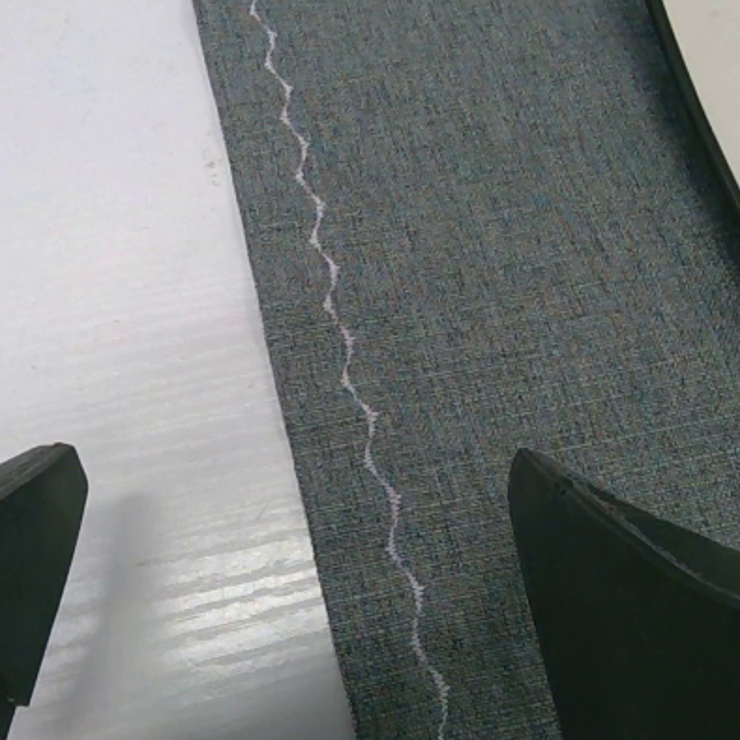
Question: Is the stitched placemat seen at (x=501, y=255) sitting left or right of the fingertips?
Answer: right

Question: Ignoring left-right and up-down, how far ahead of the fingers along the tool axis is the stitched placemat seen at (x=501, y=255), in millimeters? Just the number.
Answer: 74

